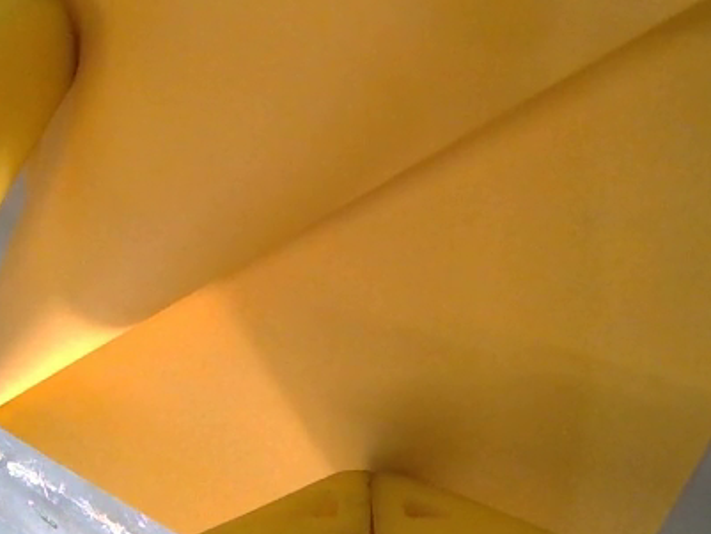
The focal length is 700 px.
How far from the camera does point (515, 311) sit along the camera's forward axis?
7.4 centimetres

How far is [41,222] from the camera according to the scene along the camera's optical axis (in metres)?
0.107

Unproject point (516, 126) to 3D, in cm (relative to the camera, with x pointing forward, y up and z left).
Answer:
(6.6, 1.3, -1.5)

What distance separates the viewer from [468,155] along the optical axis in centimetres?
7.0

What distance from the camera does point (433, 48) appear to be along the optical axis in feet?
0.221

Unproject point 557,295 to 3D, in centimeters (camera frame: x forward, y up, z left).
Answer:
(7.1, -0.3, -2.1)

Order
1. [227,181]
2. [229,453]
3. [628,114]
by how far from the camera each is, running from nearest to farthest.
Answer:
[628,114] < [227,181] < [229,453]

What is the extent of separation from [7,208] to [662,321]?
0.098 metres

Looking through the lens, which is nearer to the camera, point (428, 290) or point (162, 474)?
point (428, 290)

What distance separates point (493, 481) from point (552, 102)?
4.5cm

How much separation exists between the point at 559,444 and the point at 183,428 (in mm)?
60

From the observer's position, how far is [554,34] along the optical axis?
0.202 ft

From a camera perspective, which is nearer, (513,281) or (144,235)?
(513,281)

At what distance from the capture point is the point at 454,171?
2.81 inches

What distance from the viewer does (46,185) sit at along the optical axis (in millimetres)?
103

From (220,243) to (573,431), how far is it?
4.8 cm

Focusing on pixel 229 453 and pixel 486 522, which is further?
pixel 229 453

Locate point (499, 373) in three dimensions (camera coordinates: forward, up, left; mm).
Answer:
(78, -12, -16)

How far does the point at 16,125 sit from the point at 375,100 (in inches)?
1.70

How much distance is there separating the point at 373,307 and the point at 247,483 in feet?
0.135

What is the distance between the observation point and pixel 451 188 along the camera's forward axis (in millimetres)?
72

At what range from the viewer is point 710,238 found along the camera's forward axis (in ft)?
0.201

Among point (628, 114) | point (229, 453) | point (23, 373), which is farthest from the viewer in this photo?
point (23, 373)
